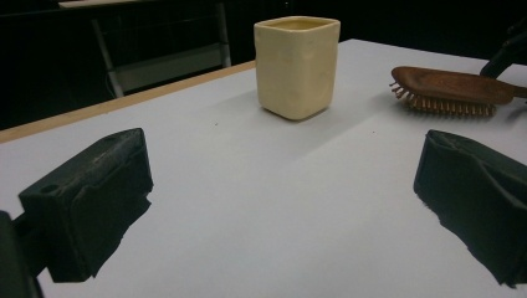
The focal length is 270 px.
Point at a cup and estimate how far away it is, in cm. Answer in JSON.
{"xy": [295, 40], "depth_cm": 28.3}
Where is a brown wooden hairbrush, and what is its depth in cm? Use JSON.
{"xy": [438, 91], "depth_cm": 31.9}
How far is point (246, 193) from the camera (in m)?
0.241
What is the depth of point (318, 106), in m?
0.347
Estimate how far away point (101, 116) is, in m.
0.388
